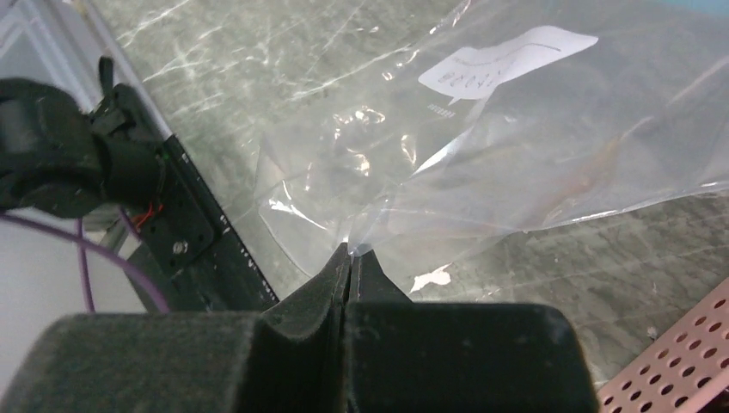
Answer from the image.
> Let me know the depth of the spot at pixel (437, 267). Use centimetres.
Around 29.4 cm.
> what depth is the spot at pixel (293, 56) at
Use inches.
Around 13.3 in.
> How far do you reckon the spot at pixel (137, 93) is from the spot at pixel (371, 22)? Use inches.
Around 10.1 in.
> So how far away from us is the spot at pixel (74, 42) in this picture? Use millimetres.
Around 411 mm.
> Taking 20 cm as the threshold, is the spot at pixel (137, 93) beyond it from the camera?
Yes.
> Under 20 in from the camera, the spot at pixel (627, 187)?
Yes.
